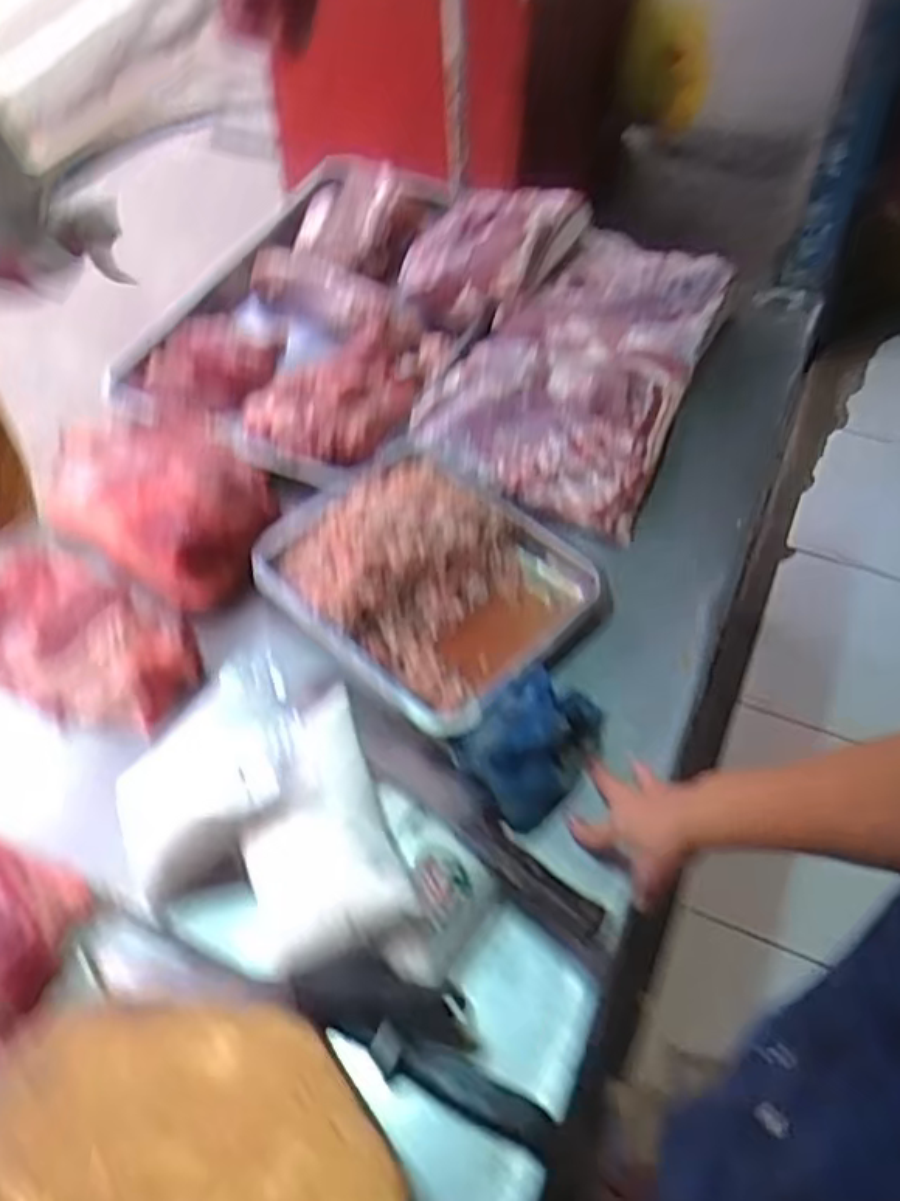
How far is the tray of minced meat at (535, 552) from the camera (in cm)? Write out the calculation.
Endpoints: (343, 476), (551, 661)
Real size ≈ 28.7 cm
Apparent size = sqrt((551 - 343)^2 + (661 - 476)^2) = 278 px
Focal length ≈ 890 px
Depth = focal length * real size / apparent size = 890 * 28.7 / 278 = 91.9 cm
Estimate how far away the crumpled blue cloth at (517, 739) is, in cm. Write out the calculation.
Endpoints: (589, 699), (490, 801)
Real size ≈ 12.9 cm
Apparent size = sqrt((589 - 490)^2 + (801 - 699)^2) = 142 px
Depth = focal length * real size / apparent size = 890 * 12.9 / 142 = 80.9 cm
